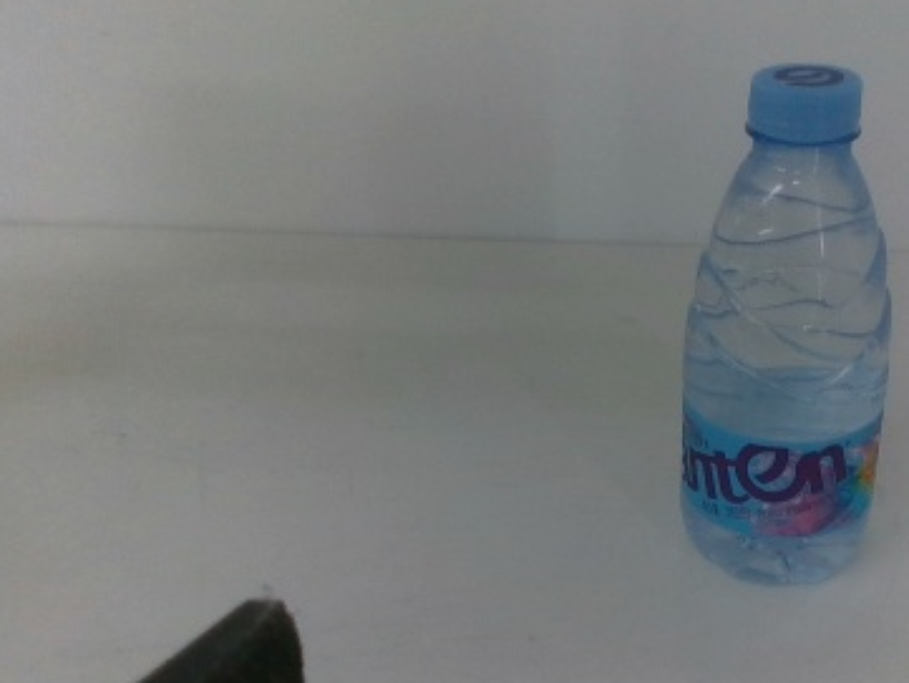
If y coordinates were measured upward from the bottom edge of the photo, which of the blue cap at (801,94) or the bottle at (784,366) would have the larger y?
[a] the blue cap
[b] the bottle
a
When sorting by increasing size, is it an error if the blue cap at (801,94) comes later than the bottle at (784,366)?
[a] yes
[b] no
a
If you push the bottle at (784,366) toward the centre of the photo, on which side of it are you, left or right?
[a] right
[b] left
a
